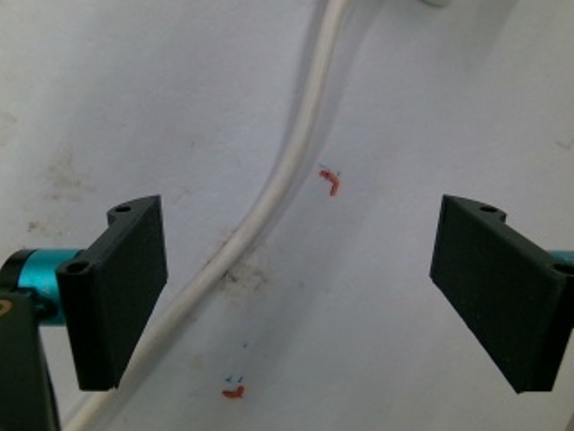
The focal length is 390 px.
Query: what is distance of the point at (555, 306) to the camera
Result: around 7.1 centimetres
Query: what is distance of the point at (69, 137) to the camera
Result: around 14.9 centimetres
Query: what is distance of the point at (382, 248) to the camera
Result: around 16.6 centimetres
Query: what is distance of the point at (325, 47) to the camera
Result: around 15.0 centimetres
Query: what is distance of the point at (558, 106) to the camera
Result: around 17.0 centimetres
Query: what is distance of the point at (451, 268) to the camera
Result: around 10.7 centimetres
